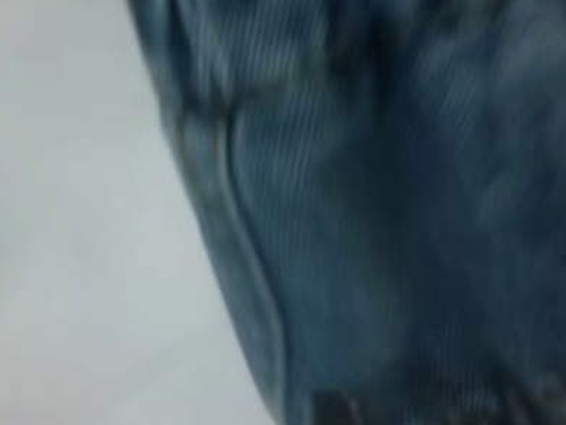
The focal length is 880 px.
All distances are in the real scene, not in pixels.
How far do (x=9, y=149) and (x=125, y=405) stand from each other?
77 mm

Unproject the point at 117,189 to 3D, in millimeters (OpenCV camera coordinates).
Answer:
(-42, -6, 221)

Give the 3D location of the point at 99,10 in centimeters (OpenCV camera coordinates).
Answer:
(-4.3, -4.8, 20.7)

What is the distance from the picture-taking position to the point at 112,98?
213 mm

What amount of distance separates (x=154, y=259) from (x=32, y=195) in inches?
1.59

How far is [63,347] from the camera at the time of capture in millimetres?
246

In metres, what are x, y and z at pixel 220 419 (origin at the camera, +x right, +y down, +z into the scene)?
(-0.016, 0.054, 0.230)

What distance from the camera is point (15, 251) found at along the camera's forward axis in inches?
9.59

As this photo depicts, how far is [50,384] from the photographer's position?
0.831 feet

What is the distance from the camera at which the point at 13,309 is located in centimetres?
25.0

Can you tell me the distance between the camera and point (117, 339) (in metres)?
0.236

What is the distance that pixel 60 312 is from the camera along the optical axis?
24.3 centimetres

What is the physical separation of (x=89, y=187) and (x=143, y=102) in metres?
0.030

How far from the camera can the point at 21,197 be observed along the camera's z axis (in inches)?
9.32

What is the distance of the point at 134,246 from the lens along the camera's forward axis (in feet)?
0.737

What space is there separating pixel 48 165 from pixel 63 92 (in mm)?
21

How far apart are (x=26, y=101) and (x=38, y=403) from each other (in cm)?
9.2
